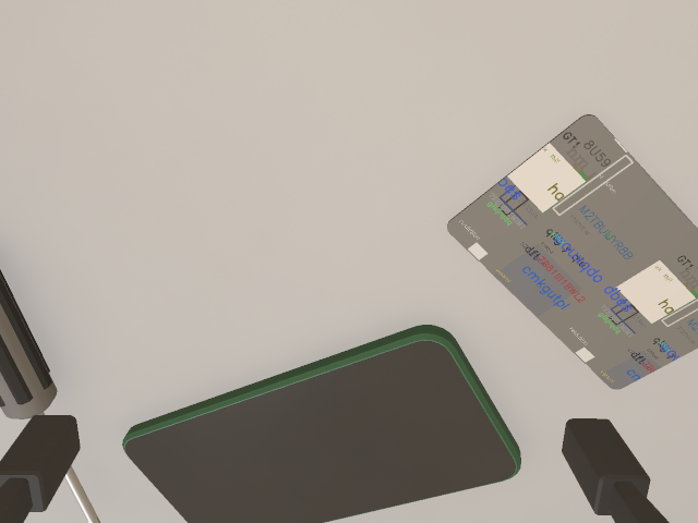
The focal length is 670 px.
what is distance of point column 584, row 107 to the camera
(in cm)
Answer:
18.6
does point column 624, row 14 exceed 27cm in distance from the camera
Answer:
No
distance camera the card at column 604, row 256
(in cm)
Answer:
20.7
distance point column 584, row 107 and the card at column 604, row 256
(in cm)
Answer:
4.8
I want to know how far the phone at column 332, row 437 is from the camera. (in cm)
Answer:
25.6
Say the depth of point column 125, row 239. (in cm)
Answer:
23.4
How far does the camera sit from point column 71, row 408, in cm?
Answer:
28.5
How far into the scene is point column 115, row 418, counting from the camera, in cm?
Answer:
28.4
